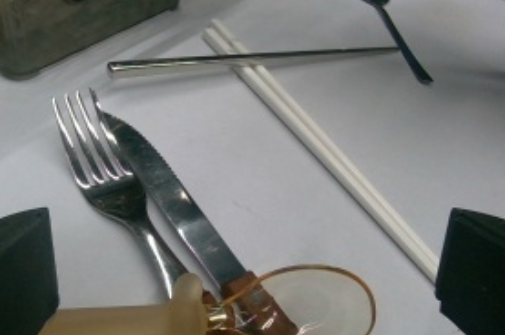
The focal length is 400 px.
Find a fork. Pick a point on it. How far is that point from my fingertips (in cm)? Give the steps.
Where the fingertips would meet: at (243, 221), depth ≈ 11.4 cm
Fork: at (108, 184), depth ≈ 16.3 cm
Ahead = object depth - fingertip depth = 16.3 - 11.4 = 4.9 cm
Right of the fingertips ≈ -5.1 cm
Down from the fingertips ≈ -1.2 cm
Straight-line distance = √(ahead² + right² + down²) = √(4.9² + (-5.1)² + (-1.2)²) = 7.2 cm
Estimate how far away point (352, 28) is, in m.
0.328
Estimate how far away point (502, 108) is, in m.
0.282
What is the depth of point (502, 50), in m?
0.356
